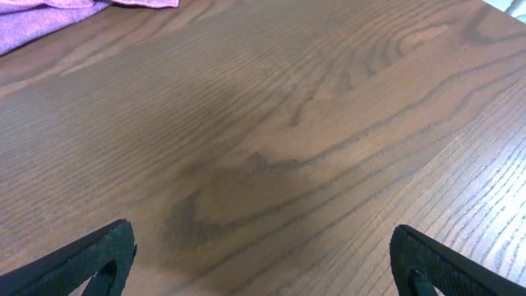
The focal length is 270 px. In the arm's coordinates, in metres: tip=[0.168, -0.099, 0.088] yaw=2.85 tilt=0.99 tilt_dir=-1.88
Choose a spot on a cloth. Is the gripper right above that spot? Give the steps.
Cloth: at (31, 17)
Spot straight below the gripper: (256, 276)
Offset right in the image ≈ -0.235 m
Offset up in the image ≈ 0.232 m
Image right, in the arm's axes = (cos(yaw), sin(yaw)) = (cos(2.85), sin(2.85)) = (-0.958, 0.287)
Image up, in the arm's axes = (-sin(yaw), cos(yaw)) = (-0.287, -0.958)
Move = offset right × image right + offset up × image up = -0.235 × (-0.958, 0.287) + 0.232 × (-0.287, -0.958) = (0.159, -0.290) m
Goal = tip + move = (0.168, -0.099) + (0.159, -0.290) = (0.327, -0.389) m
Length of the move = √(0.159² + (-0.290)²) = 0.331 m
Lined up (within 0.02 m)? 0.331 ≥ 0.02, so no
